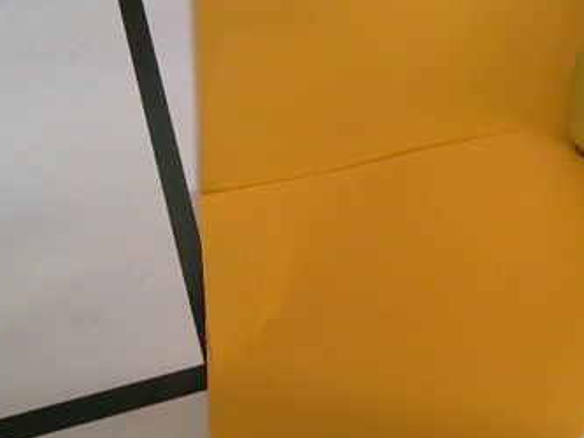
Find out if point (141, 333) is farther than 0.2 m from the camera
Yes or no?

no

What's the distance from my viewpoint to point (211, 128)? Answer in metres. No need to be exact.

0.12 m

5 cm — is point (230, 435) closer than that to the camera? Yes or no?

no

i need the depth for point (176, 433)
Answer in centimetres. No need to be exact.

11 cm

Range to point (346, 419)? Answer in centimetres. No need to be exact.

10 cm

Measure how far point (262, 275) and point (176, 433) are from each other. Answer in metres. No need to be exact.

0.03 m

